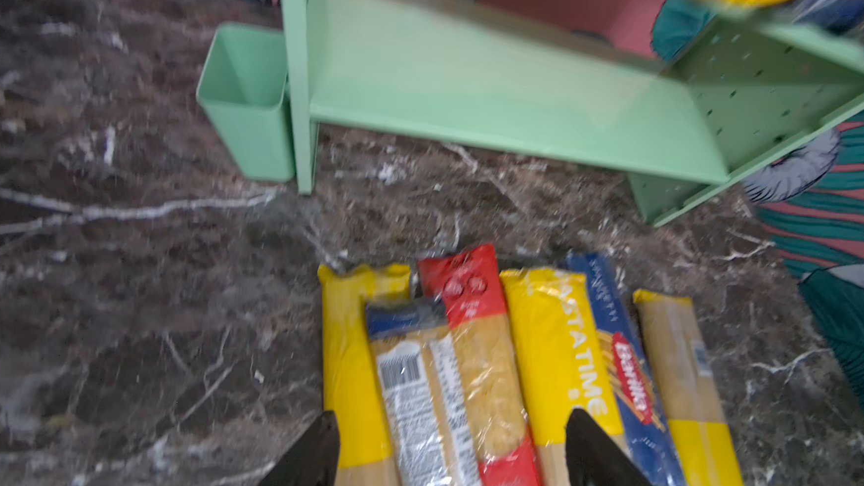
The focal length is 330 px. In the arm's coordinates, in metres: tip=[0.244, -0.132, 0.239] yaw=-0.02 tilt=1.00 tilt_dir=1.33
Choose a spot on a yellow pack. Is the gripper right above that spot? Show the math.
Yellow pack: at (352, 390)
Where the gripper would land: (363, 432)
Gap right in the picture ~ -0.012 m
Gap up in the picture ~ 0.029 m
Picture right, in the arm's axes = (cos(yaw), sin(yaw)) = (cos(-0.02), sin(-0.02)) = (1.000, -0.020)
Picture up, in the arm's axes = (-sin(yaw), cos(yaw)) = (0.020, 1.000)
Move = gap right * picture right + gap up * picture up = -0.012 * (1.000, -0.020) + 0.029 * (0.020, 1.000) = (-0.011, 0.029) m
Target = tip + move = (0.244, -0.132) + (-0.011, 0.029) = (0.233, -0.103) m
Distance to move = sqrt((-0.011)**2 + 0.029**2) = 0.031 m
Lined up (within 0.02 m)? 0.031 >= 0.02, so no
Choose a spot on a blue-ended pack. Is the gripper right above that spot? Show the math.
Blue-ended pack: at (655, 458)
Where the gripper would land: (363, 432)
Gap right in the picture ~ 0.272 m
Gap up in the picture ~ -0.022 m
Picture right, in the arm's axes = (cos(yaw), sin(yaw)) = (cos(-0.02), sin(-0.02)) = (1.000, -0.020)
Picture up, in the arm's axes = (-sin(yaw), cos(yaw)) = (0.020, 1.000)
Move = gap right * picture right + gap up * picture up = 0.272 * (1.000, -0.020) + (-0.022) * (0.020, 1.000) = (0.272, -0.027) m
Target = tip + move = (0.244, -0.132) + (0.272, -0.027) = (0.516, -0.159) m
Distance to move = sqrt(0.272**2 + (-0.027)**2) = 0.273 m
Lined up (within 0.02 m)? 0.273 >= 0.02, so no
